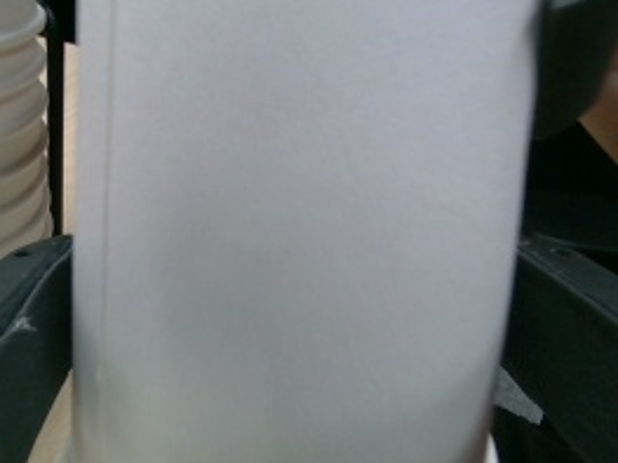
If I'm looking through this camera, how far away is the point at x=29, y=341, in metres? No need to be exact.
0.07 metres.
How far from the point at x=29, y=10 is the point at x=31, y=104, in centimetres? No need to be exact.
3 centimetres.
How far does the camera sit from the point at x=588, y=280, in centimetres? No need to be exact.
8 centimetres.
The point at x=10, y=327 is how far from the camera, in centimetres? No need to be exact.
6 centimetres.
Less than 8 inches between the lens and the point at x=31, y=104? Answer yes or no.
Yes.
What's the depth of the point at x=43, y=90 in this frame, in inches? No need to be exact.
7 inches.
